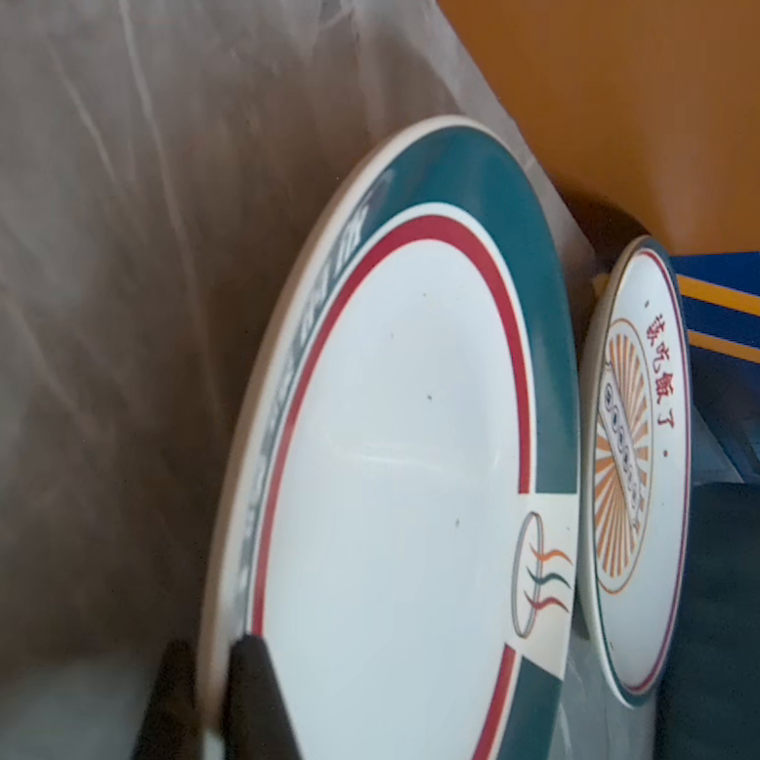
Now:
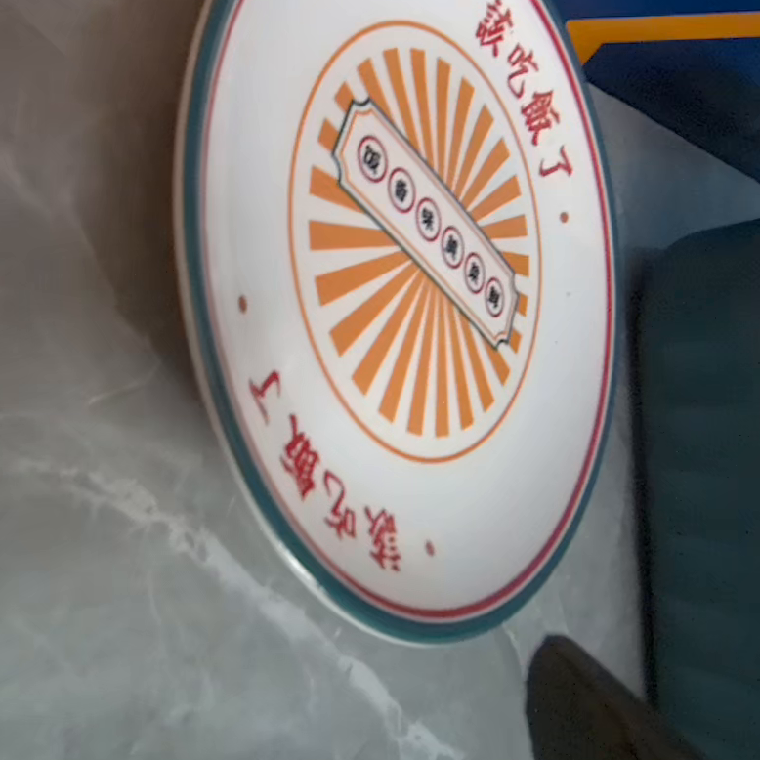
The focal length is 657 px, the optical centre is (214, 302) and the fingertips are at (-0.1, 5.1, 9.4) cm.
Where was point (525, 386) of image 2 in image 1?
[639, 560]
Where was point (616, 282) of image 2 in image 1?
[688, 507]
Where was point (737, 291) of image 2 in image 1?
[749, 532]
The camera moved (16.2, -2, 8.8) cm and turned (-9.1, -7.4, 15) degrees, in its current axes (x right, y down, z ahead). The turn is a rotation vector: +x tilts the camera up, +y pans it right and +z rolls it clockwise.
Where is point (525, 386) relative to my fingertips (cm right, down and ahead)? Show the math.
Match in image 1: (639, 560)
Lens distortion: small
With the camera's turn undone = (639, 560) rotated by (9.1, 7.4, -15) degrees = (795, 331)
Shift in x = 795 − 525 = 270 px
Pixels from centre = 795 − 214 = 581 px
Depth = (focal length × move right − pixels from centre × move ahead) ÷ shift = (657 × 16.2 − 581 × 8.8) ÷ 270 = (10643.4 − 5112.8) ÷ 270 = 5530.6 ÷ 270 = 20.5 cm
Right of the camera ≈ 9.7 cm
Down from the camera ≈ 2.4 cm
Offset = (right, down, depth) − fingertips = (9.7, 2.4, 20.5) − (-0.1, 5.1, 9.4) = (9.8, -2.7, 11.1) cm
Between the fingers? no
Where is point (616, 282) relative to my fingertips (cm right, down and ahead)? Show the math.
Match in image 1: (688, 507)
Lens distortion: small
With the camera's turn undone = (688, 507) rotated by (9.1, 7.4, -15) degrees = (845, 264)
Shift in x = 845 − 616 = 229 px
Pixels from centre = 845 − 214 = 631 px
Depth = (focal length × move right − pixels from centre × move ahead) ÷ shift = (657 × 16.2 − 631 × 8.8) ÷ 229 = (10643.4 − 5552.8) ÷ 229 = 5090.6 ÷ 229 = 22.2 cm
Right of the camera = (x − centre x) × depth ÷ focal length = (616 − 214) × 22.2 ÷ 657 = 13.6 cm
Down from the camera = (y − centre y) × depth ÷ focal length = (282 − 302) × 22.2 ÷ 657 = -0.7 cm
Offset = (right, down, depth) − fingertips = (13.6, -0.7, 22.2) − (-0.1, 5.1, 9.4) = (13.7, -5.8, 12.8) cm
Between the fingers? no
